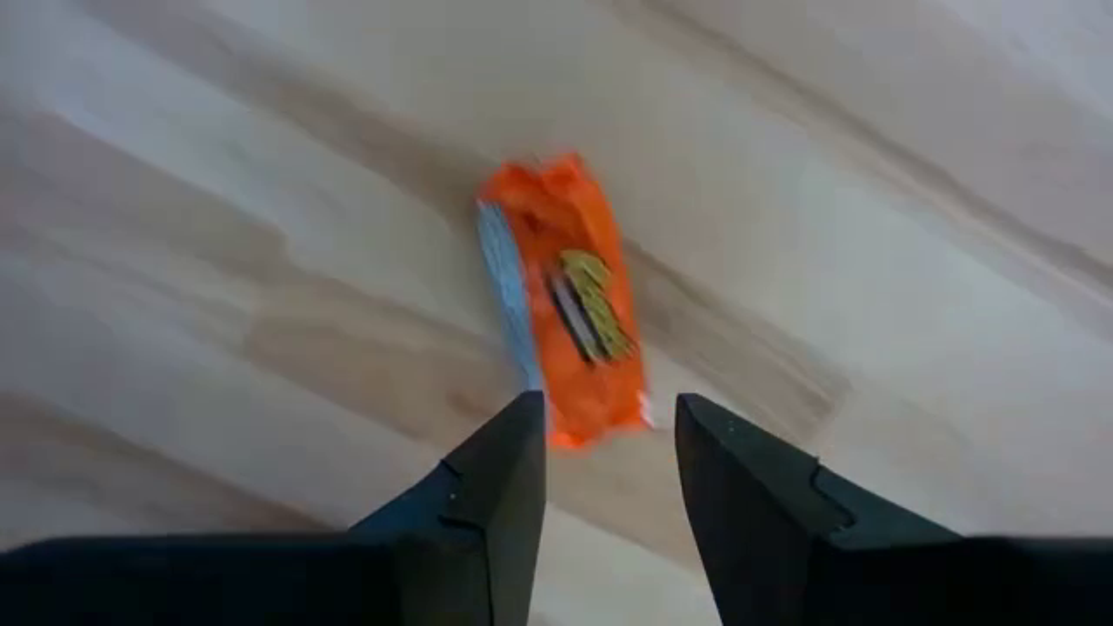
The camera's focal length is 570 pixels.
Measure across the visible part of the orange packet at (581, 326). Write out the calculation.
Actual size ~ 7.3 cm
Endpoints: (535, 171), (611, 426)
Apparent size = sqrt((611 - 535)**2 + (426 - 171)**2) = 266 px
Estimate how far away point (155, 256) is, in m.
0.161
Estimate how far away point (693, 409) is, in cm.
9.6
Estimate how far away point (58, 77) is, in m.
0.145
